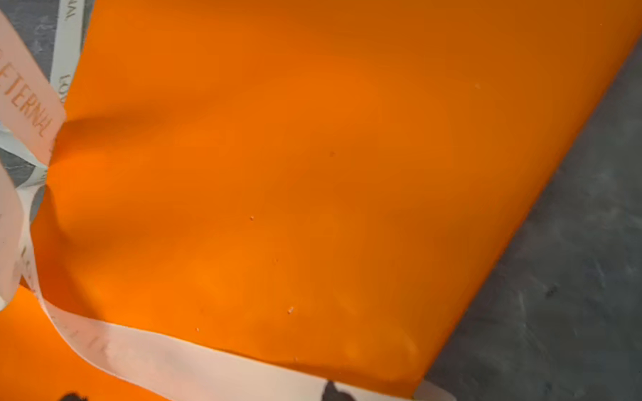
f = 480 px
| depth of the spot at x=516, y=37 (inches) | 9.8 |
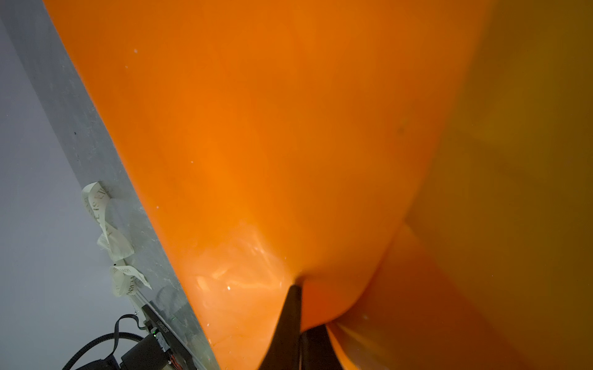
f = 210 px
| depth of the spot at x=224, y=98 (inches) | 3.0 |
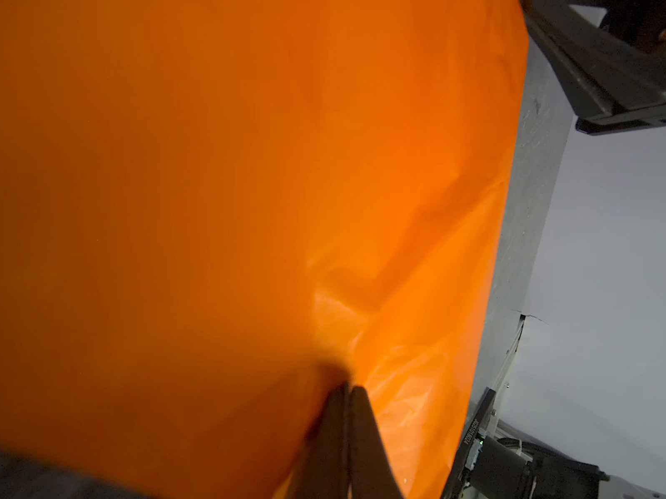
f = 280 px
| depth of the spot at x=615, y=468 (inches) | 21.8 |
